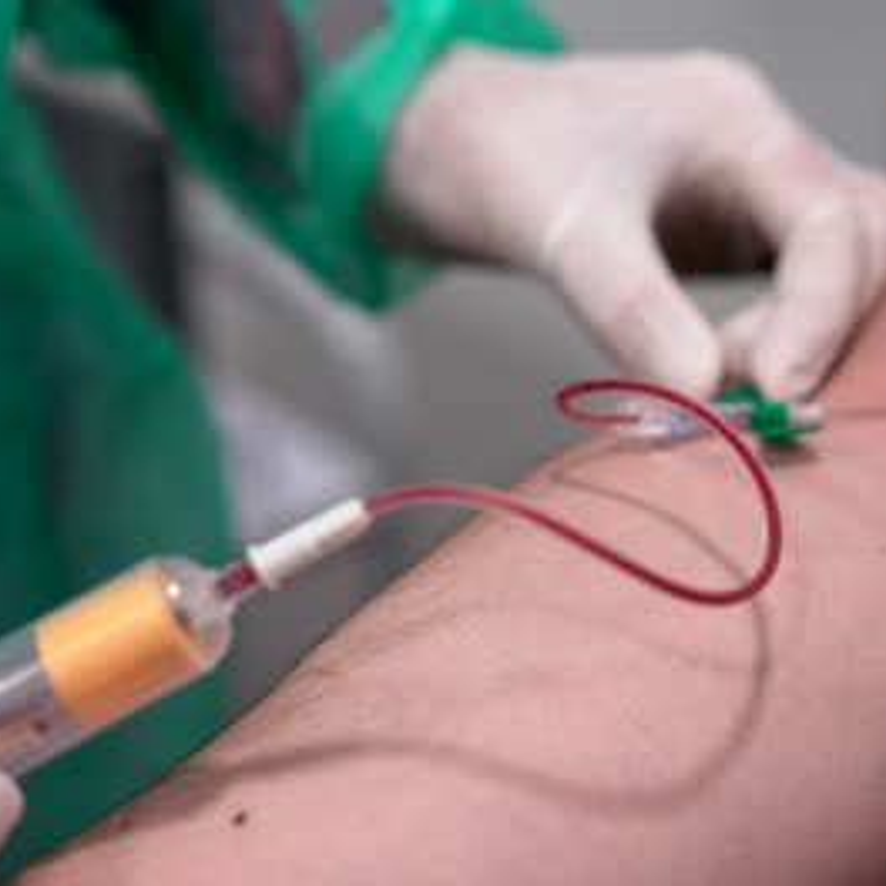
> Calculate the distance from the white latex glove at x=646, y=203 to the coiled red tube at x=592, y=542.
16.0 cm.
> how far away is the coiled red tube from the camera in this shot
31.3 cm.
